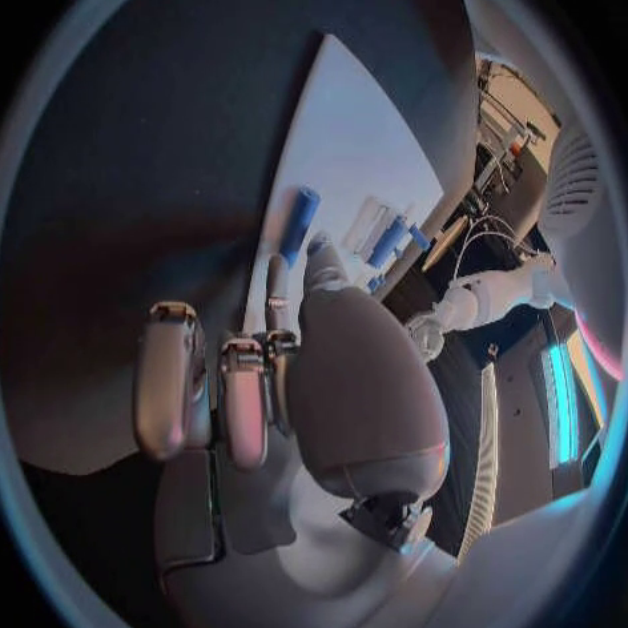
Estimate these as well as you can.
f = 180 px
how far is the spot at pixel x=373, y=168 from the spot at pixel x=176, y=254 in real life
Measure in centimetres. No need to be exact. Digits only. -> 16
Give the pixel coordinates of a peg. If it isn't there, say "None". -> x=301, y=222
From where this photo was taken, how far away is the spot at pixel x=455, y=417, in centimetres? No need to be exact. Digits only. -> 147
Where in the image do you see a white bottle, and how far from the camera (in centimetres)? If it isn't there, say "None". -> None
